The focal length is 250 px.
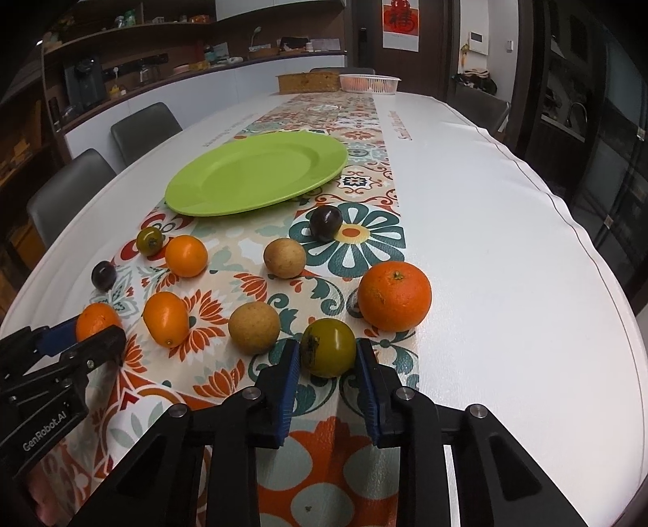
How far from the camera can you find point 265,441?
0.213 ft

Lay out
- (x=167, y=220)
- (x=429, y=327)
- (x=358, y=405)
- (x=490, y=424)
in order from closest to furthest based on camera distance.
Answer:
(x=490, y=424) < (x=358, y=405) < (x=429, y=327) < (x=167, y=220)

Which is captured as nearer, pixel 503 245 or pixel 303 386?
pixel 303 386

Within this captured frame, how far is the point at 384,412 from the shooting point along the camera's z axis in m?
0.072

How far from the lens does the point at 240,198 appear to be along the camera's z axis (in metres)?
0.231

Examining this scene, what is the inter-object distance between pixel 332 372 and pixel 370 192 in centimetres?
18.9

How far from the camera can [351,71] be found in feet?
3.222

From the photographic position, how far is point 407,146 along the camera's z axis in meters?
0.341

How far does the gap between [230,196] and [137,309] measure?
5.83 inches

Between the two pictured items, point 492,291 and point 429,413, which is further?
point 492,291

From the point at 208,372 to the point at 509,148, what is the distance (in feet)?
7.280

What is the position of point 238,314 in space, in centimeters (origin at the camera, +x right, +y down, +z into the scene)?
(-4.7, 1.9, 12.5)

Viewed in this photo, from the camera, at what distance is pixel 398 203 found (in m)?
0.227

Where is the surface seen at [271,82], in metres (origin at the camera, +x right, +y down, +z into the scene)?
(-0.459, -1.585, 1.521)

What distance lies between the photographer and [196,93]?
43.19 inches

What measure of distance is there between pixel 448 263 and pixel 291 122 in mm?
464

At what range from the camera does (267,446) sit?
0.214 ft
